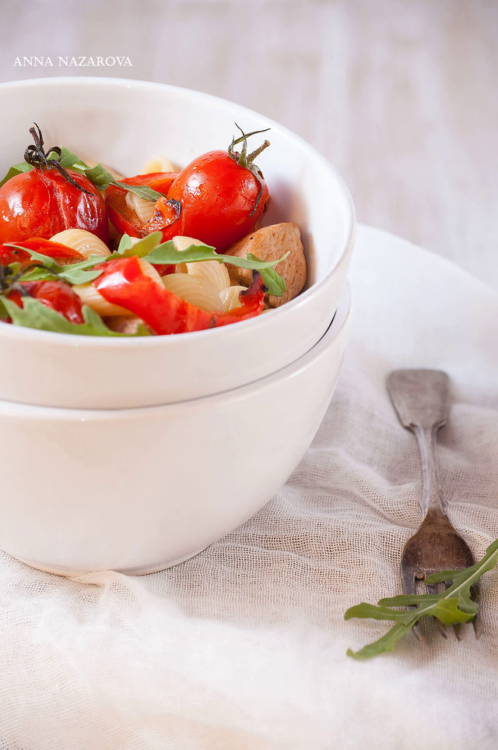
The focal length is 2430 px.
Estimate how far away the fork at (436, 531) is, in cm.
84.0
